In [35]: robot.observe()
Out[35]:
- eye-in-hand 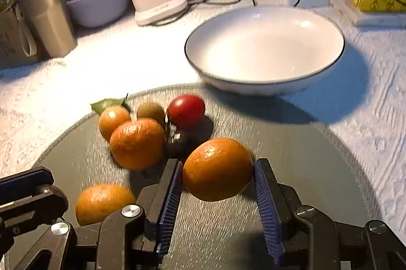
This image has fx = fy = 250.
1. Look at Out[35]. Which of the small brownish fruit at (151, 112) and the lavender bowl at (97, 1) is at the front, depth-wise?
small brownish fruit
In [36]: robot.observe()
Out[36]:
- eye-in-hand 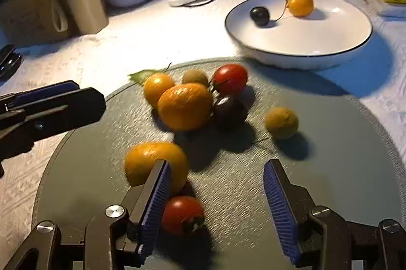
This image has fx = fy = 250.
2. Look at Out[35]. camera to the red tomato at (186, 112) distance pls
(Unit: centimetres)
19.6
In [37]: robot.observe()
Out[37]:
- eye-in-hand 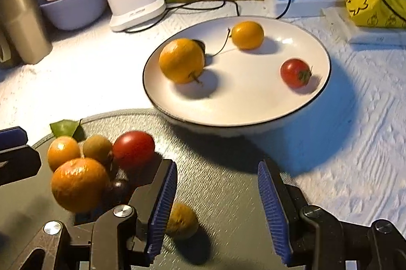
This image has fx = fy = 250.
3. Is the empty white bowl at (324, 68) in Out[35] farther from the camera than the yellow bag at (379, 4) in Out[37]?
No.
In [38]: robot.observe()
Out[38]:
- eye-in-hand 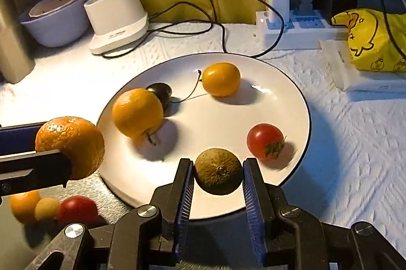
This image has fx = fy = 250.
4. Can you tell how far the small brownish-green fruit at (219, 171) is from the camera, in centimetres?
11.1
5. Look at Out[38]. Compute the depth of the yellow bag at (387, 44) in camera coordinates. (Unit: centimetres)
18.7
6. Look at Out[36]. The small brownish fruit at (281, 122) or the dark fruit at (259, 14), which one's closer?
small brownish fruit
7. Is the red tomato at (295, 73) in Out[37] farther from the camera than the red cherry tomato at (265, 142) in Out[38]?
Yes.
